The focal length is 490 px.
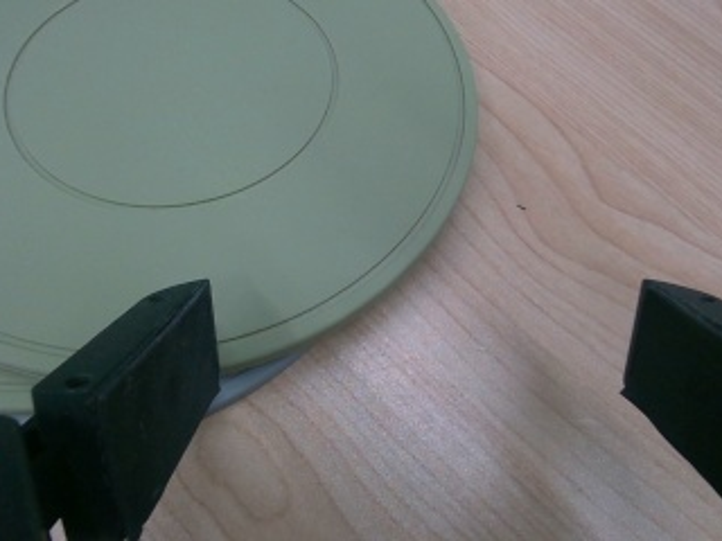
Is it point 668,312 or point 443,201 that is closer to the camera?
point 668,312

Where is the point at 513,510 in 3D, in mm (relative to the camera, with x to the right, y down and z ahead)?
(34, 53, 106)

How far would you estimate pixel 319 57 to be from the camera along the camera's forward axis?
0.468ft

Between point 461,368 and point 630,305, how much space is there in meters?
0.05

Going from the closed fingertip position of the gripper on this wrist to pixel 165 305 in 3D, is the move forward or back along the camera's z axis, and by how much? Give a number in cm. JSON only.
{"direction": "back", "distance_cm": 3.5}

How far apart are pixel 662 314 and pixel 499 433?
0.164ft

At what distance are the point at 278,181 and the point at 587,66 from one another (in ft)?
0.38

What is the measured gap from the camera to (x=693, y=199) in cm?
14.2

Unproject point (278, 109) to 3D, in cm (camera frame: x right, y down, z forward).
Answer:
(-2.2, -4.4, 13.5)

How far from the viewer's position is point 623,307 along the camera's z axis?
0.416ft

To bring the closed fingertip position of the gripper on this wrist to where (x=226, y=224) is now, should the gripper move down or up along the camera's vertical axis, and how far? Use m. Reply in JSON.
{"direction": "up", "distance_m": 0.018}

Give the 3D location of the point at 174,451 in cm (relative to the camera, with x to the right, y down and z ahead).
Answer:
(-2.7, 2.7, 7.3)

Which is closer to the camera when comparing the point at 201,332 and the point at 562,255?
the point at 201,332

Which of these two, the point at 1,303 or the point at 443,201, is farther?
the point at 443,201

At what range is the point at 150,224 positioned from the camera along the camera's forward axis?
12.1 cm

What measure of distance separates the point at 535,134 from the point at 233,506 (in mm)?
131

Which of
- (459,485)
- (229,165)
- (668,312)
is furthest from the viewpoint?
(229,165)

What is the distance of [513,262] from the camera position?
13.1cm

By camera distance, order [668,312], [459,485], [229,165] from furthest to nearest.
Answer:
[229,165]
[459,485]
[668,312]

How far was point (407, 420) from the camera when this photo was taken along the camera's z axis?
4.45 inches

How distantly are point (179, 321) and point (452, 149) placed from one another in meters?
0.09

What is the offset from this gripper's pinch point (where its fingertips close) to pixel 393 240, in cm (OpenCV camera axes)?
(-0.5, -1.4, 1.1)

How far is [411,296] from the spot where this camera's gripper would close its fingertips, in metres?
0.01

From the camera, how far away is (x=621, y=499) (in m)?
0.11

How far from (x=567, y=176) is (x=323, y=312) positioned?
8.5 cm

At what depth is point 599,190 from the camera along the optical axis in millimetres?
142

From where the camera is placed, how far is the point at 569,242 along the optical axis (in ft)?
0.44
